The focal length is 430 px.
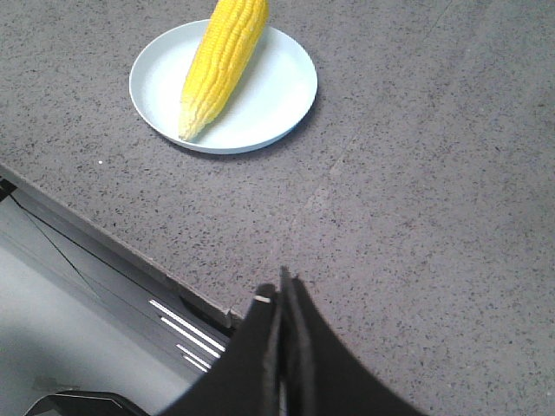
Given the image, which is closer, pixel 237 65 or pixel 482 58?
pixel 237 65

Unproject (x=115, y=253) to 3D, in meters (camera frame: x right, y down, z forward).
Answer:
(-0.137, 0.048, 0.370)

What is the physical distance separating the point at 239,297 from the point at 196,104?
17.7 centimetres

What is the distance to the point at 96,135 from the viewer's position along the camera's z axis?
15.86 inches

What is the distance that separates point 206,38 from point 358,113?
0.165 m

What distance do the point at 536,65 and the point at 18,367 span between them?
4.164 ft

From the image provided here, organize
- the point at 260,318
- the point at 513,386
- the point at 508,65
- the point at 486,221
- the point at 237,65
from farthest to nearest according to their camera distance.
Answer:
the point at 508,65, the point at 237,65, the point at 486,221, the point at 513,386, the point at 260,318

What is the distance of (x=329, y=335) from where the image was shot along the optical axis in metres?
0.085

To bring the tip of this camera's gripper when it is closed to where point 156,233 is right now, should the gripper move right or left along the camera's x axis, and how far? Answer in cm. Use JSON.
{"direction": "left", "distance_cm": 10.0}

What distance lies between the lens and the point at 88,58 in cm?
45.8

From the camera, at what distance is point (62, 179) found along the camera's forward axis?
1.229 feet

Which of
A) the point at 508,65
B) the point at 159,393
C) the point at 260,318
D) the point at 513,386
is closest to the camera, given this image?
the point at 260,318

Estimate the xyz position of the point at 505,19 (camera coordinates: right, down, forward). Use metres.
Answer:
(0.285, -0.221, 0.532)

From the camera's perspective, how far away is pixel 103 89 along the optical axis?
0.435 m

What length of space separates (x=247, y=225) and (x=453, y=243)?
0.565 ft

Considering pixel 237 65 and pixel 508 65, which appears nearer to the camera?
pixel 237 65

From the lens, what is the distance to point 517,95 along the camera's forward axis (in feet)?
1.507

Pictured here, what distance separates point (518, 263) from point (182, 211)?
280mm

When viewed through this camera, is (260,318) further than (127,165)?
No

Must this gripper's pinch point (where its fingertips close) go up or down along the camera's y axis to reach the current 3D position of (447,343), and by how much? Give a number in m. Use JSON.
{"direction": "down", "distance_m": 0.074}

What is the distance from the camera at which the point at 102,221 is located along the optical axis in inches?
13.96

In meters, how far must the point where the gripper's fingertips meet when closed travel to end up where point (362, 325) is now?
0.220

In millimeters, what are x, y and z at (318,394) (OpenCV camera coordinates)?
(7, 30, 65)

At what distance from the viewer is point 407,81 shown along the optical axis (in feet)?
1.518

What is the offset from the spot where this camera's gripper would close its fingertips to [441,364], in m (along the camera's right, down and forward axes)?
(0.116, 0.086, 0.190)

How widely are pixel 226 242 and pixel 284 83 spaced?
0.189m

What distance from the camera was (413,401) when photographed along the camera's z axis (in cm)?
29.2
